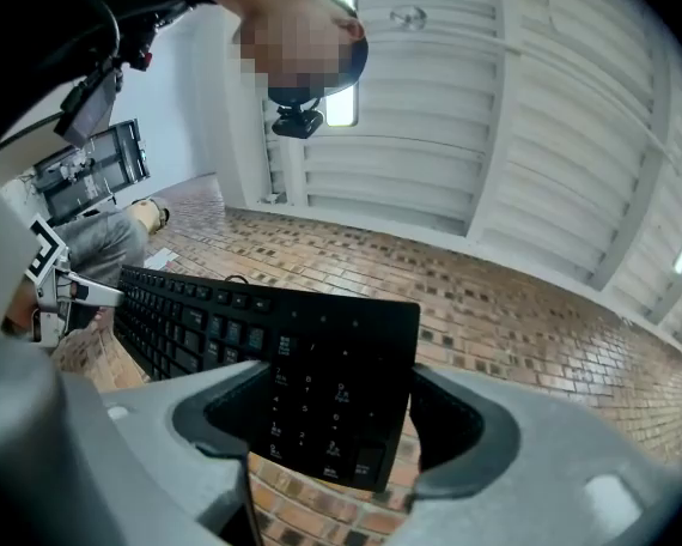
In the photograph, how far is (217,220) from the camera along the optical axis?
1.37 meters

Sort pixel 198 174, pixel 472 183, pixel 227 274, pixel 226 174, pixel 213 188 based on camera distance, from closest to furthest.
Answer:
pixel 227 274
pixel 472 183
pixel 226 174
pixel 213 188
pixel 198 174

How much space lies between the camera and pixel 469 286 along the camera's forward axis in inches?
30.03

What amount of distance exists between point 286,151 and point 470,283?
1.64 meters

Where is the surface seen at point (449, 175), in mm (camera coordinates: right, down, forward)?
(810, -732, 1150)

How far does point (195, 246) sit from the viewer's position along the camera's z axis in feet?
3.39

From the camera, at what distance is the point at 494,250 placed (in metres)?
1.05

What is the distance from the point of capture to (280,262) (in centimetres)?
88.7

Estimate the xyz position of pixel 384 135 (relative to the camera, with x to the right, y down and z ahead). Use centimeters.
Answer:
(33.1, -103.7, 116.6)

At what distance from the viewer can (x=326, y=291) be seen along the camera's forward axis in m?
0.73

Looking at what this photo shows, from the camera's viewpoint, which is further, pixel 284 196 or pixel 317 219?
pixel 284 196

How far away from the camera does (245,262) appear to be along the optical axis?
887 mm

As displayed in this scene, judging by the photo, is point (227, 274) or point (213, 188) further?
point (213, 188)

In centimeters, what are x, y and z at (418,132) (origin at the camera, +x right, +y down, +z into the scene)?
(55.5, -101.2, 105.9)

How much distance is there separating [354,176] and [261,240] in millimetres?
956

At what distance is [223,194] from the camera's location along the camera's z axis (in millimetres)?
1621

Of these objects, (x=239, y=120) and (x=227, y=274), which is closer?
(x=227, y=274)

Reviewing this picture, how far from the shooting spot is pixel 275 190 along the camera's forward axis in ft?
6.02

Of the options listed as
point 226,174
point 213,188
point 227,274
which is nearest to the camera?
point 227,274

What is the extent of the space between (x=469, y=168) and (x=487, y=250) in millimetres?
615

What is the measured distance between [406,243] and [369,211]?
0.67m

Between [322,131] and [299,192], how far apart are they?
58.5cm

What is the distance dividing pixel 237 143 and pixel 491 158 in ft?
6.36
